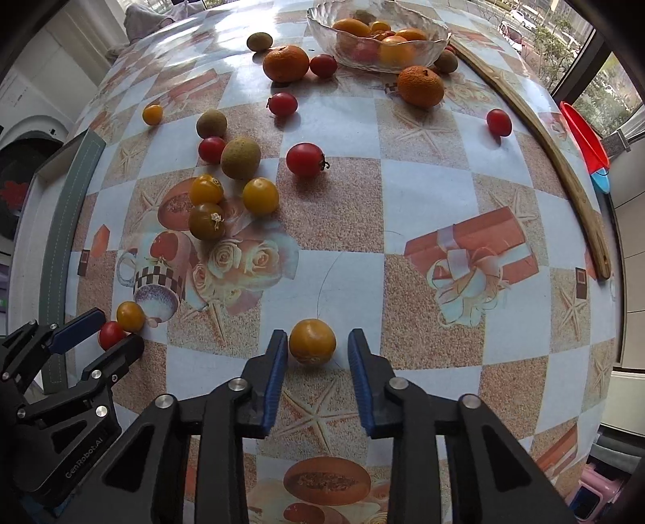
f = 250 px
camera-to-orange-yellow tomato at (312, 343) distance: 111 millimeters
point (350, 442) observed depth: 117 millimeters
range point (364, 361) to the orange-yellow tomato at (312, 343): 27 millimeters
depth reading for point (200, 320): 137 millimeters
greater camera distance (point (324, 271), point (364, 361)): point (324, 271)
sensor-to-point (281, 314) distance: 133 millimeters
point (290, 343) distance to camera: 115 millimeters
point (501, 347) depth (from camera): 117 millimeters
